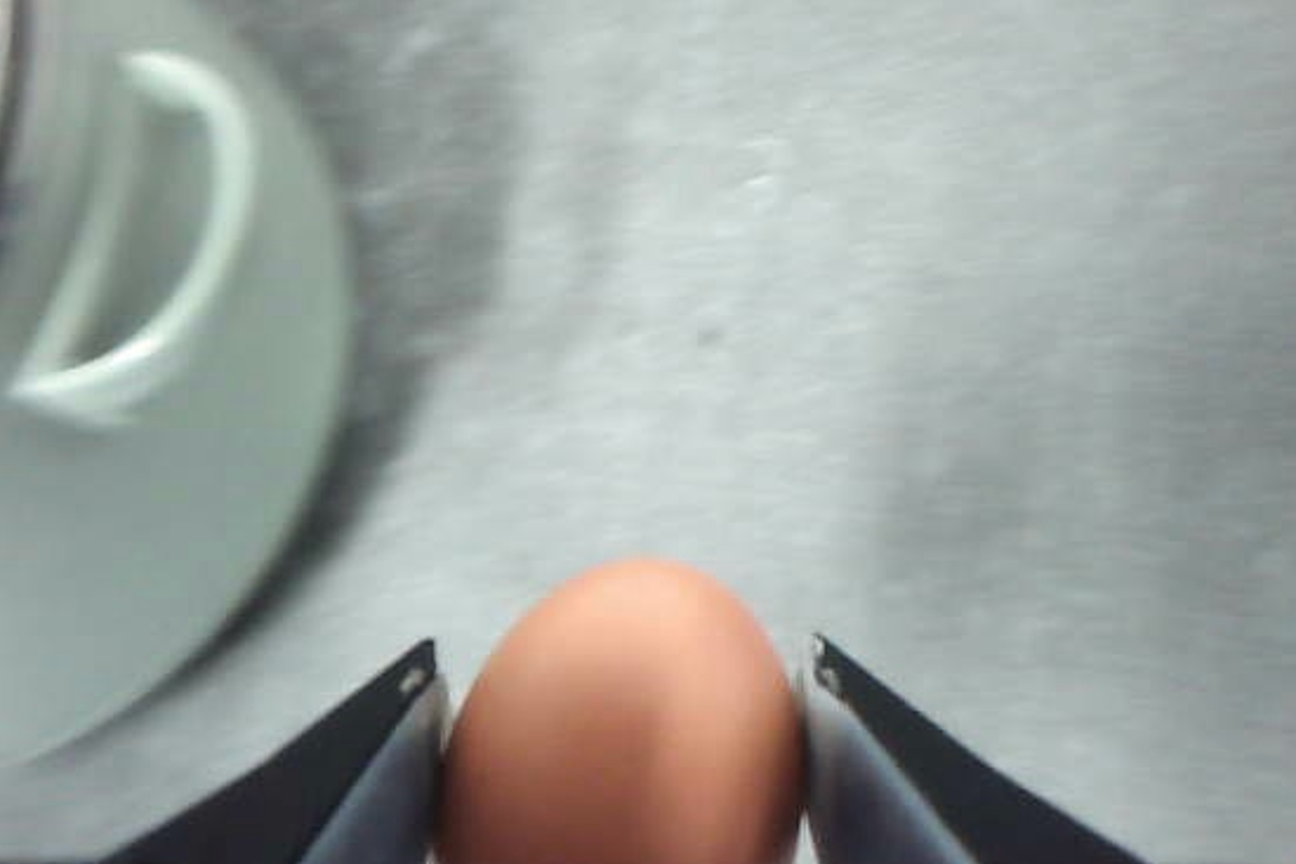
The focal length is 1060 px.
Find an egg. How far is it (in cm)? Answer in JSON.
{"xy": [620, 785], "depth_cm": 10.5}
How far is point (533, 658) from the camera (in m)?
0.116
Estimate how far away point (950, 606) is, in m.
0.265
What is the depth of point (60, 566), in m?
0.224
